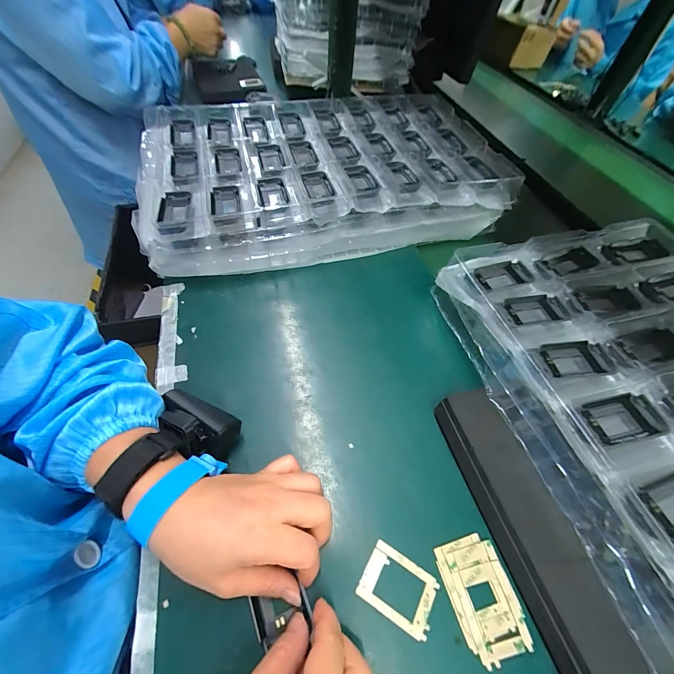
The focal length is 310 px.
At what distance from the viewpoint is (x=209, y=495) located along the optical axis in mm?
219

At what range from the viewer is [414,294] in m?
0.415

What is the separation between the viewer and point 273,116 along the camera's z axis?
0.474m

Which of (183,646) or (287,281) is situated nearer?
(183,646)

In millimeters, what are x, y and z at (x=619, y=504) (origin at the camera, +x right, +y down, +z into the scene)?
(205, 122, 228)

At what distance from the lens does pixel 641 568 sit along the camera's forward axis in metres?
0.224

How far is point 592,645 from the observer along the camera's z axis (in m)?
0.201

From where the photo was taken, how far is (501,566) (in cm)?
24.6

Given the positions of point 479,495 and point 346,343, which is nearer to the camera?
point 479,495

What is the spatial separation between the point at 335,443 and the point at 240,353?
0.475 feet

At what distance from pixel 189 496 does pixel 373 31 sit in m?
0.708

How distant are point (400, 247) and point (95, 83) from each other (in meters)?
0.562

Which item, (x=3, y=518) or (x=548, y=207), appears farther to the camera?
(x=548, y=207)

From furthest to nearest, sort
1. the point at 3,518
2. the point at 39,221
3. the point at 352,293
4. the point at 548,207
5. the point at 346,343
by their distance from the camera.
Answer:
the point at 39,221, the point at 548,207, the point at 352,293, the point at 346,343, the point at 3,518

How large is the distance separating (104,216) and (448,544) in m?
0.940

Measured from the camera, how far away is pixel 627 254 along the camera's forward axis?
37.6 cm

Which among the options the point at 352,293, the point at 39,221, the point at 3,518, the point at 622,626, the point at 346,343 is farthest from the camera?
the point at 39,221

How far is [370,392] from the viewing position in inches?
13.05

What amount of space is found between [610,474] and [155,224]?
46.5 cm

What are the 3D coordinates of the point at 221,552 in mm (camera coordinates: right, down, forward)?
(-72, 135, 197)

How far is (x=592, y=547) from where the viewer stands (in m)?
0.227

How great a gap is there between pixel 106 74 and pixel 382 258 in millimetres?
514

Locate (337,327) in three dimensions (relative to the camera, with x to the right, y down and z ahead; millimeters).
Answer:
(1, -11, 377)
